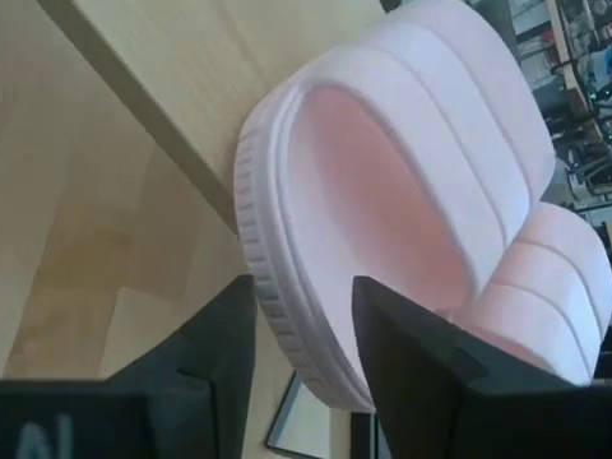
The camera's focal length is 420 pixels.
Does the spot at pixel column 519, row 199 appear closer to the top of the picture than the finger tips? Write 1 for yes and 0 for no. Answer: 1
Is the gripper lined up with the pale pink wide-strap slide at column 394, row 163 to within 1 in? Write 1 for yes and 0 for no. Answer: 0
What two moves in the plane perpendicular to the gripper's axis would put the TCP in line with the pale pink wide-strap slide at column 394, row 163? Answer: right by 3.6 cm, up by 2.8 cm
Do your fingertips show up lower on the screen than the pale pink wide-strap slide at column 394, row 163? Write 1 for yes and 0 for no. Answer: 1
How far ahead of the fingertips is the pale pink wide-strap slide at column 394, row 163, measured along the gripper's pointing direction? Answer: 4.3 cm
